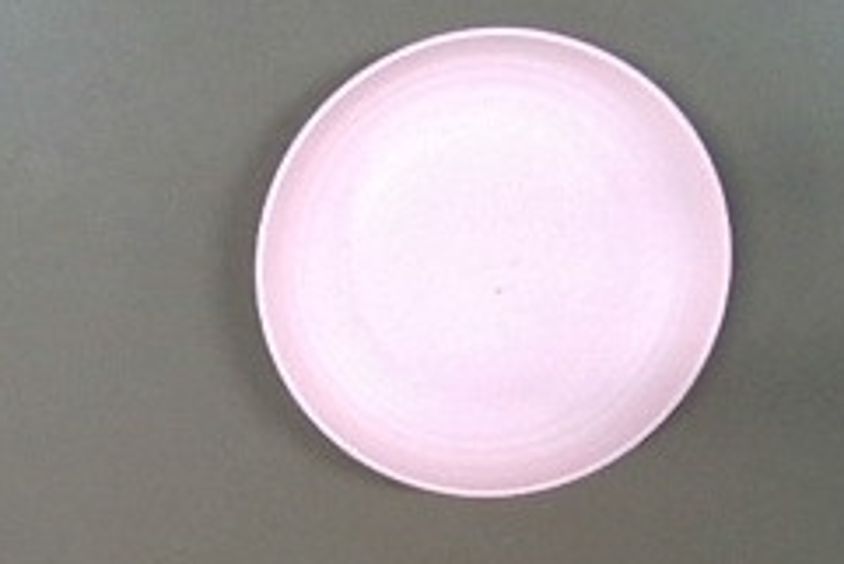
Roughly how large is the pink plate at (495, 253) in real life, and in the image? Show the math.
True span ≈ 19.7 cm
Edges: (325, 430), (659, 96)
Span in the image = √((659 − 325)² + (430 − 96)²) = 472 px
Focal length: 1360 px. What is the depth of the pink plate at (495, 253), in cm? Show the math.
Depth = focal length × true span ÷ span in the image = 1360 × 19.7 ÷ 472 = 56.8 cm
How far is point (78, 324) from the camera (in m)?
0.613
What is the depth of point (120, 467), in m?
0.628
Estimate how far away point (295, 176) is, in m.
0.575
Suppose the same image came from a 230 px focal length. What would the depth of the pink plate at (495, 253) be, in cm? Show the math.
Depth = focal length × true span ÷ span in the image = 230 × 19.7 ÷ 472 = 9.6 cm
